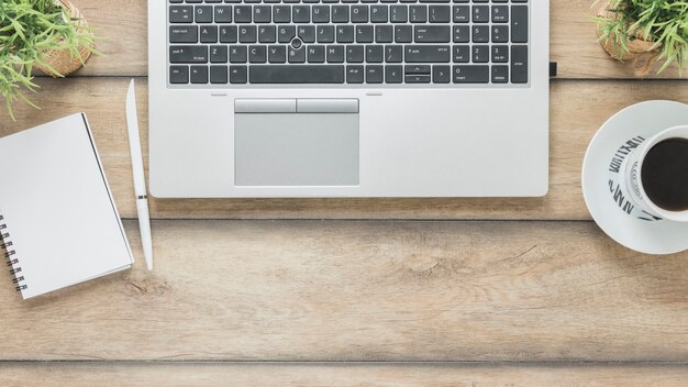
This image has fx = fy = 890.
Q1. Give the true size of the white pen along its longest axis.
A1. 0.179 m

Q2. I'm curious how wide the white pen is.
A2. 0.011 m

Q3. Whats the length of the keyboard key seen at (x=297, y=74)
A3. 0.088 m

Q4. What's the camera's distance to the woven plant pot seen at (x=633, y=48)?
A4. 0.841 m

